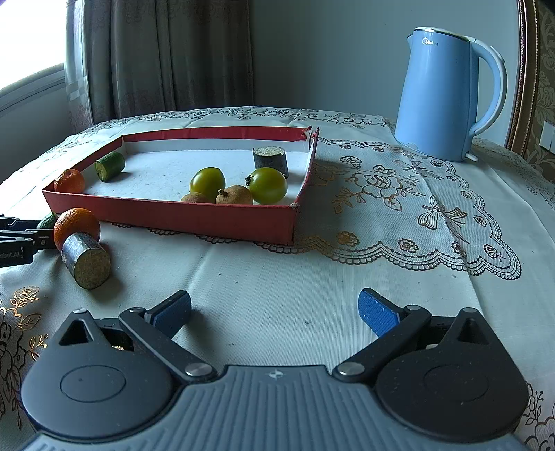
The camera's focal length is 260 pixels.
Determine the additional camera distance of point (273, 350) over point (141, 312). Tell me briefly.
Roughly 4.1 cm farther from the camera.

distance from point (487, 329) to point (325, 78)? Answer in a sentence.
The distance is about 119.6 cm.

Is point (487, 329) more distant from the camera than 4 cm?
yep

Could you estimate how far point (494, 215) is from the camera? Tell me briefly.
Somewhere near 22.7 cm.

Between point (325, 78) and point (435, 69), which is at greater depth? Answer in a sentence.
Point (325, 78) is more distant.

